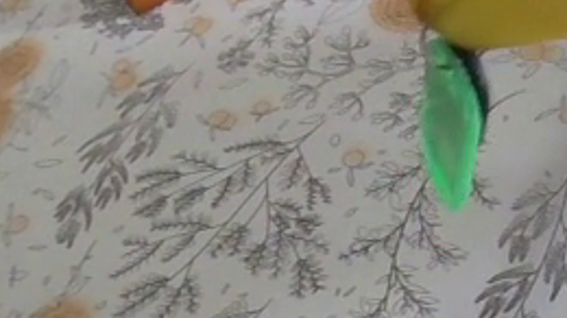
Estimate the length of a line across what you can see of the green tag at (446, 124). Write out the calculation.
Physical size ≈ 1.1 cm
Edges: (421, 123), (482, 127)
Size in pixels = √((482 - 421)² + (127 - 123)²) = 61 px
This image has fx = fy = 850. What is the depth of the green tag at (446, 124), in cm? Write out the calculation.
Depth = focal length × physical size / size in pixels = 850 × 1.1 / 61 = 15.3 cm
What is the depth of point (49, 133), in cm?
39.7
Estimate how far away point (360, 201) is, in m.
0.341
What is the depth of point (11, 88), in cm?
42.0
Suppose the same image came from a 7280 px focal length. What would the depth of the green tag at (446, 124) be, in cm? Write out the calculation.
Depth = focal length × physical size / size in pixels = 7280 × 1.1 / 61 = 131.3 cm
